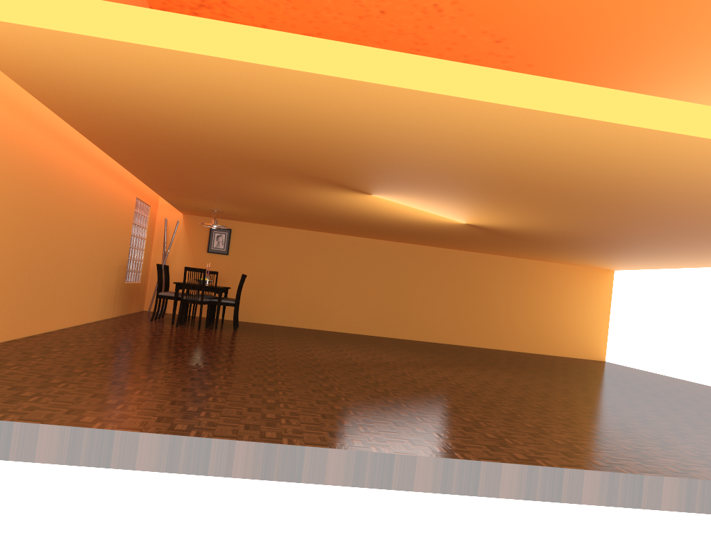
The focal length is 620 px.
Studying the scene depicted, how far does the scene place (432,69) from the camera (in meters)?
2.94

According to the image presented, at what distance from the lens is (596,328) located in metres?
11.5

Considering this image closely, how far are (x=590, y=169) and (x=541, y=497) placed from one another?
7.14 ft

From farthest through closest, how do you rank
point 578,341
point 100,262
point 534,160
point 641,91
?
point 578,341 > point 641,91 > point 100,262 > point 534,160

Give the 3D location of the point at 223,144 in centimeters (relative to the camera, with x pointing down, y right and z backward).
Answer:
(-92, -100, -465)

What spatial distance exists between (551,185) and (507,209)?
1335mm

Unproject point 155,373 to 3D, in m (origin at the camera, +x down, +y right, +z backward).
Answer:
(0.75, -1.39, -4.28)

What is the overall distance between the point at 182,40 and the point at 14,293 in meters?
3.24

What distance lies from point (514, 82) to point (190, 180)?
4461mm

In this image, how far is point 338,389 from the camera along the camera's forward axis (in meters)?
4.53

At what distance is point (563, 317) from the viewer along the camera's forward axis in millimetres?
11445

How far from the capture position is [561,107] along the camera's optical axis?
303 centimetres

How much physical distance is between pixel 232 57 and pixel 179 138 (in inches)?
76.6

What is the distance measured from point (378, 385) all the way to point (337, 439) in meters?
2.00

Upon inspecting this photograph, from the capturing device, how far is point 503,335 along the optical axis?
1128 cm

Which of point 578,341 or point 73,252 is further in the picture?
point 578,341

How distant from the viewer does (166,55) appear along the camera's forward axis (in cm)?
287

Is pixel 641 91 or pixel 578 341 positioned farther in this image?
pixel 578 341

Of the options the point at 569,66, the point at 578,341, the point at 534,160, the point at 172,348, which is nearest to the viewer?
the point at 534,160

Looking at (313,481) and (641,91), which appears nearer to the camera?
(313,481)

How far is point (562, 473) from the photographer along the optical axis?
2.98 metres

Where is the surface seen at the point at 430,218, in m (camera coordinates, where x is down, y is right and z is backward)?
(-0.58, 0.89, -7.37)

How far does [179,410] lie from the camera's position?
3.23 m
